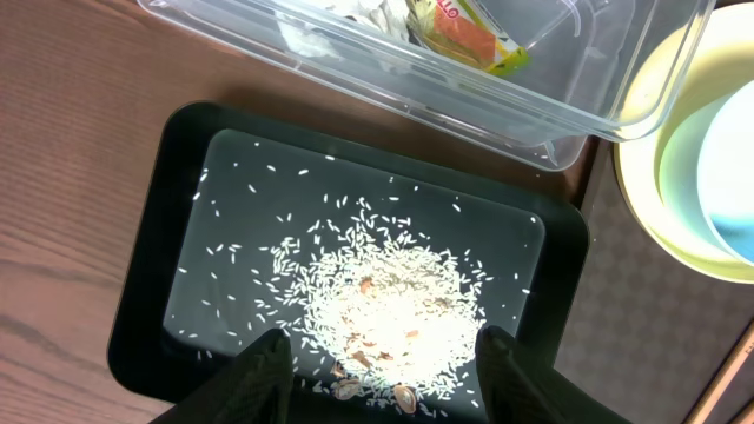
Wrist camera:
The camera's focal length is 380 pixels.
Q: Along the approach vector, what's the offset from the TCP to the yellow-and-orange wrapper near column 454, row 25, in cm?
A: 21.1 centimeters
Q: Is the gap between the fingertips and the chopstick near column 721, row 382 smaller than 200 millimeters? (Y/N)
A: N
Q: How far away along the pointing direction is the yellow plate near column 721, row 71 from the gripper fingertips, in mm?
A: 209 millimeters
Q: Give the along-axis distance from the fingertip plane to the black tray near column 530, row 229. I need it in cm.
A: 16.9 centimeters
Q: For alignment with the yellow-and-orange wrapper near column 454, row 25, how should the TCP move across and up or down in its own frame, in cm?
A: 5.0 centimeters to the right / 7.3 centimeters up
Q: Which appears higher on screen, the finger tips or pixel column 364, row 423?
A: the finger tips
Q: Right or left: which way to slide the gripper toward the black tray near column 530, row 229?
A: right
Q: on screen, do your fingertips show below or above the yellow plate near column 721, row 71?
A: below
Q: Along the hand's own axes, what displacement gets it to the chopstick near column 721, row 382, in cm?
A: 24.7 centimeters to the right / 15.8 centimeters down / 12.2 centimeters forward
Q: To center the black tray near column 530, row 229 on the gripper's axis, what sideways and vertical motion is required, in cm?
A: 10.8 centimeters to the right / 5.8 centimeters down
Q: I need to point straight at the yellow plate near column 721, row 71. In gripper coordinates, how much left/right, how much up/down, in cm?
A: 23.7 centimeters to the right / 4.5 centimeters up
